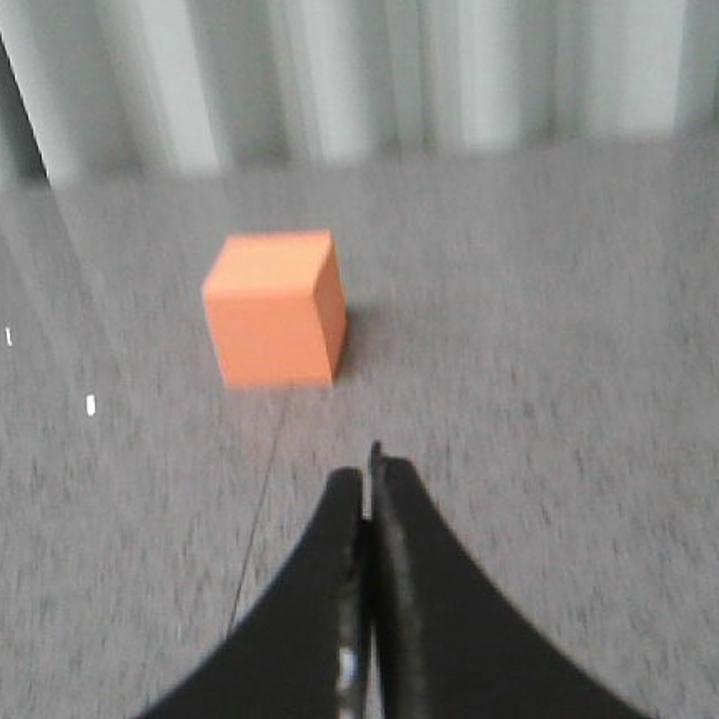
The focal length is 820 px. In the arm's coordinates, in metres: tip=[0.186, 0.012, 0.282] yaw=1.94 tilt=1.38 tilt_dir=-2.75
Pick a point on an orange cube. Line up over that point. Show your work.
Orange cube: pixel (272, 287)
Where the gripper would land: below the picture
Gap right in the picture ≈ -0.063 m
Gap up in the picture ≈ 0.273 m
Picture right, in the arm's axes = (cos(yaw), sin(yaw)) = (cos(1.94), sin(1.94)) = (-0.361, 0.933)
Picture up, in the arm's axes = (-sin(yaw), cos(yaw)) = (-0.933, -0.361)
Move = gap right × picture right + gap up × picture up = -0.063 × (-0.361, 0.933) + 0.273 × (-0.933, -0.361) = (-0.232, -0.157) m
Goal = tip + move = (0.186, 0.012) + (-0.232, -0.157) = (-0.046, -0.145) m
Length of the move = √((-0.232)² + (-0.157)²) = 0.280 m
Lined up already (within 0.02 m)? 0.280 ≥ 0.02, so no
